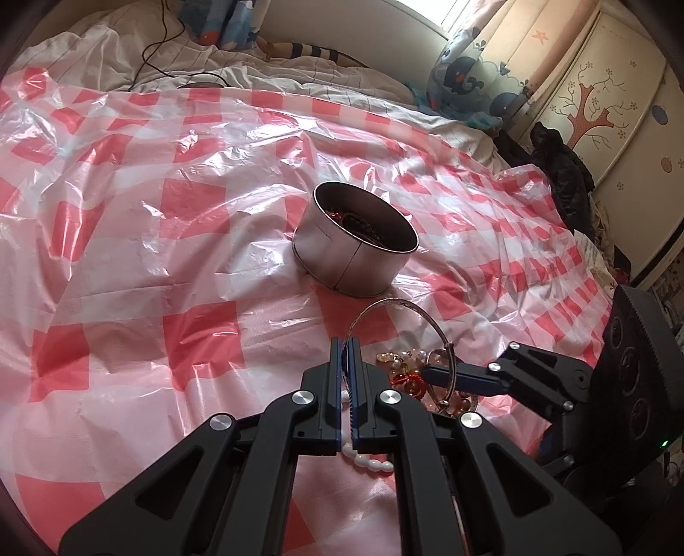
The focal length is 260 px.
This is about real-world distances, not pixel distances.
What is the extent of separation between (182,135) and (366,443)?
32.3cm

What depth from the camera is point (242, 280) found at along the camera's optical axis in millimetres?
173

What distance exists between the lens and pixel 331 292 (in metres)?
0.20

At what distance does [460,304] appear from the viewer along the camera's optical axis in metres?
0.25

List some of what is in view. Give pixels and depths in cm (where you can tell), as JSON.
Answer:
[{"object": "raised bangle", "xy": [402, 312]}, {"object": "tin", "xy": [355, 257], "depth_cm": 18.4}, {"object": "red-and-white checked plastic sheet", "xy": [171, 265], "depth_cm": 14.7}]

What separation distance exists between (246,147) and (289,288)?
0.526 ft

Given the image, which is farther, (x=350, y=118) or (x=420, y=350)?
(x=350, y=118)

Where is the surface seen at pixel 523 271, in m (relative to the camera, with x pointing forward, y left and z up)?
(0.374, -0.316, 0.013)

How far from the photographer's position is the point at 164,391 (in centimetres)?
11.4

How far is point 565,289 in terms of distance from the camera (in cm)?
46.0

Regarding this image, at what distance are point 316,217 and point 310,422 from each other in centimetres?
14.2

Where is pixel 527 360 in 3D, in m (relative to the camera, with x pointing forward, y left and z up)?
(0.142, -0.130, -0.057)

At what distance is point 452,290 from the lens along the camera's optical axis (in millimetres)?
256

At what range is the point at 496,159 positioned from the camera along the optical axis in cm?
81.6

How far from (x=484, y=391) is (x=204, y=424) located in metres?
0.16

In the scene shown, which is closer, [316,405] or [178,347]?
[316,405]

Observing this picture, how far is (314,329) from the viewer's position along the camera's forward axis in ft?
0.57

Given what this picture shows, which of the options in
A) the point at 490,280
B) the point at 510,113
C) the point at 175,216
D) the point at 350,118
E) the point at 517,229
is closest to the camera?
the point at 175,216
